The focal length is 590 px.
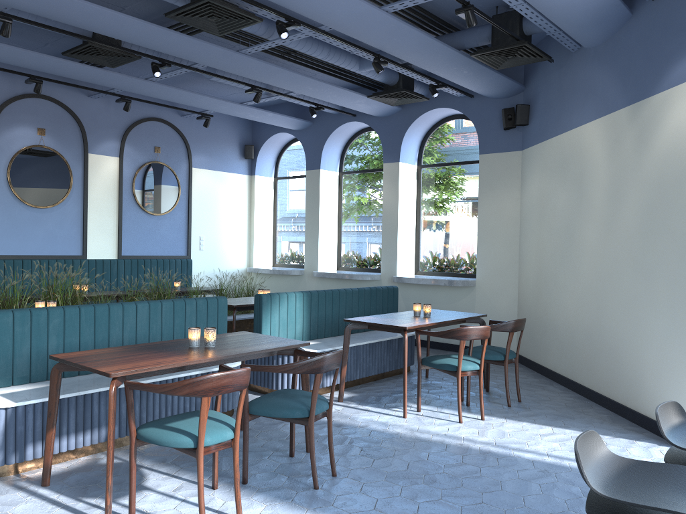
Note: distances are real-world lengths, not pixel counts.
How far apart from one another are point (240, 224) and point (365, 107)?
11.7ft

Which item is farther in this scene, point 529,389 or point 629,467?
point 529,389

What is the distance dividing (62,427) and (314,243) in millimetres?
6419

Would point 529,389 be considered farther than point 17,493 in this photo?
Yes

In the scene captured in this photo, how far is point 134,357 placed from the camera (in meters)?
3.37

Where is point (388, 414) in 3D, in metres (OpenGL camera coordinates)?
(0.38, -1.33, -5.02)

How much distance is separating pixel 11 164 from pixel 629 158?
7.32 meters

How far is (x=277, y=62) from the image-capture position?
8092 mm

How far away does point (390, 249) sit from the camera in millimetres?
8877

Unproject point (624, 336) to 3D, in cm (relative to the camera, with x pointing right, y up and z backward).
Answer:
(243, -69, -513)

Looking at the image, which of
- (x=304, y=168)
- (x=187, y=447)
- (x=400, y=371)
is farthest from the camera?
(x=304, y=168)

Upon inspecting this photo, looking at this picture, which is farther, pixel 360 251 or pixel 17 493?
pixel 360 251

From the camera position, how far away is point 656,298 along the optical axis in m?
4.67

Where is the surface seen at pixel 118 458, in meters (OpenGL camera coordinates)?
(-1.46, -1.31, -3.86)

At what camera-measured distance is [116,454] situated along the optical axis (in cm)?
395

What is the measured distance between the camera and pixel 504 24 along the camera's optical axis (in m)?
5.95

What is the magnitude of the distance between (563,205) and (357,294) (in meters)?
2.41

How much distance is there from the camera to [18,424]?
3.53 m

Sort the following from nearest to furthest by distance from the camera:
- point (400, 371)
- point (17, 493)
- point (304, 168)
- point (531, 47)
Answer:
point (17, 493) < point (531, 47) < point (400, 371) < point (304, 168)

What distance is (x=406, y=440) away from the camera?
14.3 feet

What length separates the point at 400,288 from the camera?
8752 mm

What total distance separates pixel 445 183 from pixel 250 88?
3.13m

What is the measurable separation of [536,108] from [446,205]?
2.13m
